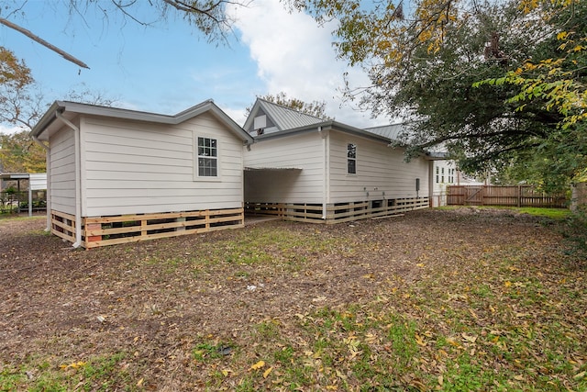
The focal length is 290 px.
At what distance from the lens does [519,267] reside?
505 cm

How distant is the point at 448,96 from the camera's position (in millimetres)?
8398

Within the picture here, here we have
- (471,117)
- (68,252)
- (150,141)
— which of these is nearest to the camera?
(68,252)

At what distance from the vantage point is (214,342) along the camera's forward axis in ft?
9.38

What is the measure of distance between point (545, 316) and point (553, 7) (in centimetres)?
684

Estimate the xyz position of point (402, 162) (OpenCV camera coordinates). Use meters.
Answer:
(5.56, -1.69, 14.93)

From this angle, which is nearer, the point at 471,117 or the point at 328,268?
the point at 328,268

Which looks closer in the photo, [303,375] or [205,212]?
[303,375]

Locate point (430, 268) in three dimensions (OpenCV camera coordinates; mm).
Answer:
(2414, 1276, 5141)

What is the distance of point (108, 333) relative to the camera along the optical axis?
304 centimetres

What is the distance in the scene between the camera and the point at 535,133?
31.7 ft

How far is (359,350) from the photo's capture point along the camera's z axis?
9.03ft

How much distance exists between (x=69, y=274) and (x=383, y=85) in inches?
377

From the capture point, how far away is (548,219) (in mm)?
10742

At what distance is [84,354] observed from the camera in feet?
8.77

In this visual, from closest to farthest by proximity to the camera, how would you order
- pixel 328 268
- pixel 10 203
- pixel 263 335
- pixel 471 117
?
pixel 263 335 < pixel 328 268 < pixel 471 117 < pixel 10 203

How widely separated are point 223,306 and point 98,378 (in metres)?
1.49

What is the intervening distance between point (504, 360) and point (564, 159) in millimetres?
4980

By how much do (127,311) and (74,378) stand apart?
1.22m

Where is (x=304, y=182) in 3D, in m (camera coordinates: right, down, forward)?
(0.43, -0.51, 10.88)

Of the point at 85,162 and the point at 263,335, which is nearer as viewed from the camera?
the point at 263,335

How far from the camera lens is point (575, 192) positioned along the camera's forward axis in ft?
39.0

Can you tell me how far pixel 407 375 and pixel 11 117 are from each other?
27639 millimetres
